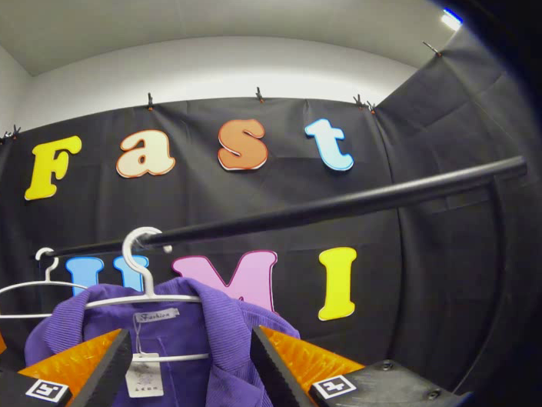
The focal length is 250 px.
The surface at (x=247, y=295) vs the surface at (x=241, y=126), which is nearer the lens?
The surface at (x=247, y=295) is nearer.

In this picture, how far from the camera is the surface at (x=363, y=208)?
About 17.4 cm from the camera.

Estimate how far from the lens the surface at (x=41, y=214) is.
About 63.0 cm from the camera.

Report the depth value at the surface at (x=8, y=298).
The depth is 46.9 cm.

